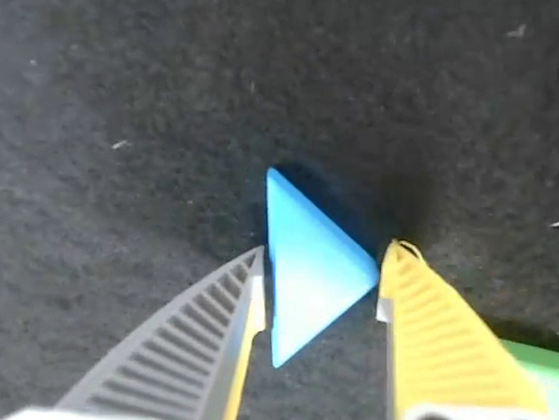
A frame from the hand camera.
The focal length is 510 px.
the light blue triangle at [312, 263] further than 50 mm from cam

Yes

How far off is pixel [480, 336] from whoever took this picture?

Approximately 92 mm

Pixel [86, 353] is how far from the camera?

Approximately 126 mm

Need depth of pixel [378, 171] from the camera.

Approximately 101 mm

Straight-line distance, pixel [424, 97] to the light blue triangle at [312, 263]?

Approximately 39 mm

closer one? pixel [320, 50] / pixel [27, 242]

Pixel [320, 50]

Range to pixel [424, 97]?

Approximately 94 mm

